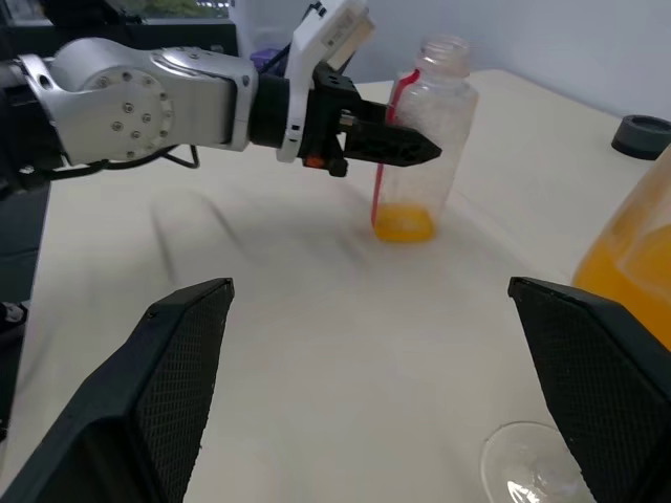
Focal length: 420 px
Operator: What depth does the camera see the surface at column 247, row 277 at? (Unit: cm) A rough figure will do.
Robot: 31
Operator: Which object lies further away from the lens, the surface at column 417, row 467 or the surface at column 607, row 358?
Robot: surface at column 417, row 467
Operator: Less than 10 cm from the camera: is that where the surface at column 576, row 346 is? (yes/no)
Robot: Yes.
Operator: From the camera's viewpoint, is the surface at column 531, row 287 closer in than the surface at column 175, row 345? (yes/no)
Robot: No.
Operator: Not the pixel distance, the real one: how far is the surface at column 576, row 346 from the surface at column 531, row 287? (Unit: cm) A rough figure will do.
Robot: 2
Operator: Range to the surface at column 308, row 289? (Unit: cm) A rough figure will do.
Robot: 30
